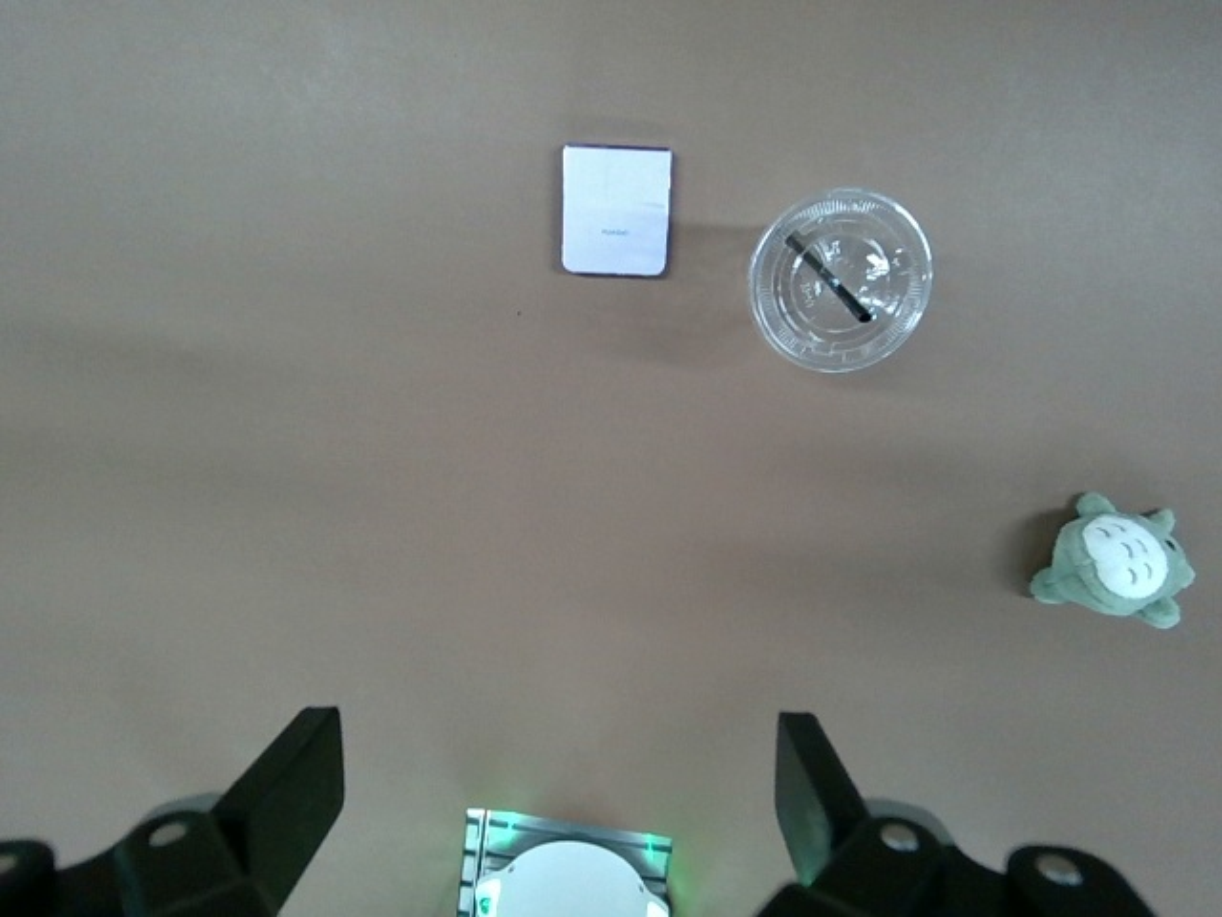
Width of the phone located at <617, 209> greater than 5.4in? no
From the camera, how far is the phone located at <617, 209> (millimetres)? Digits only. 520
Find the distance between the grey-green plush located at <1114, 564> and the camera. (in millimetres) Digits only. 524
